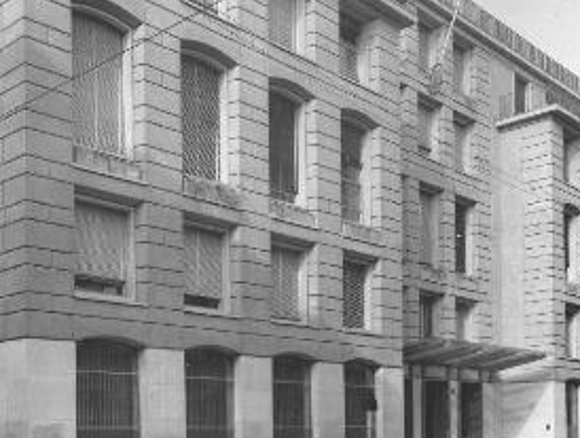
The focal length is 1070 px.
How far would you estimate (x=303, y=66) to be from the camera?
3182 centimetres

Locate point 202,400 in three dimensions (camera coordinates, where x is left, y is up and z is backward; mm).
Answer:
(2244, -4594, -27454)

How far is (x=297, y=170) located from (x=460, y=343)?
35.4 feet

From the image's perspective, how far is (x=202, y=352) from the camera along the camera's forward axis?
27.5 meters

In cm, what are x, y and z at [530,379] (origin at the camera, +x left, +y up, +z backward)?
(-1019, -683, -4823)

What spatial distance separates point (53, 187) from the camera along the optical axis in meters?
23.1

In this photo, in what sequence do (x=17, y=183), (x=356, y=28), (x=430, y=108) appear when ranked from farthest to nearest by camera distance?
(x=430, y=108) → (x=356, y=28) → (x=17, y=183)

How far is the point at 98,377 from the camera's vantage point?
24.3 meters

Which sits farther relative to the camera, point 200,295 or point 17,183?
point 200,295

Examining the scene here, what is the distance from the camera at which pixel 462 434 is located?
44601mm

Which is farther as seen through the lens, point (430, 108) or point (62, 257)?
point (430, 108)

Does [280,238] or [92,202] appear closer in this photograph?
[92,202]

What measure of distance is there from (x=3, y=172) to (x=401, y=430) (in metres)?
17.8

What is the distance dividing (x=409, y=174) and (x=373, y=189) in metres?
5.31

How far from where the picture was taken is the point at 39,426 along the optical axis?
73.5 ft

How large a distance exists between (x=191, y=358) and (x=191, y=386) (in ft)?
2.22

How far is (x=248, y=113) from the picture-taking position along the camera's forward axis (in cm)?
2924

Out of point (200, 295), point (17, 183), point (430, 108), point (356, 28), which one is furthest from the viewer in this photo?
point (430, 108)

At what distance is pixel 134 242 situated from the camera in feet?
83.9

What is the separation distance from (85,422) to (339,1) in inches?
654

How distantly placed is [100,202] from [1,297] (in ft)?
10.9

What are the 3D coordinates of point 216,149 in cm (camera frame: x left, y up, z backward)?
(197, 189, -2887)

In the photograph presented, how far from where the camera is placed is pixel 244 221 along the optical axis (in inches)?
1134
